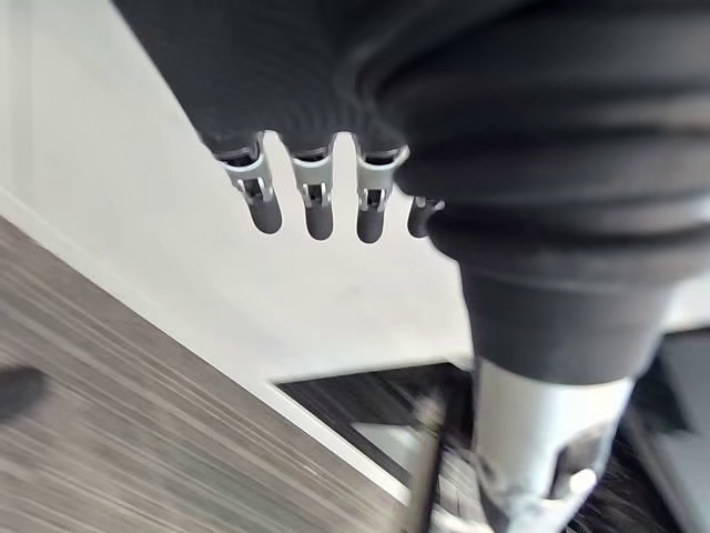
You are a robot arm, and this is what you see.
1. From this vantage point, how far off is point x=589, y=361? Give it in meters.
Roughly 0.091 m from the viewpoint.
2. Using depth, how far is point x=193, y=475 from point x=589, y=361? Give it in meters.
About 0.776 m apart.
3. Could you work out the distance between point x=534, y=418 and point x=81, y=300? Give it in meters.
It's about 0.721 m.
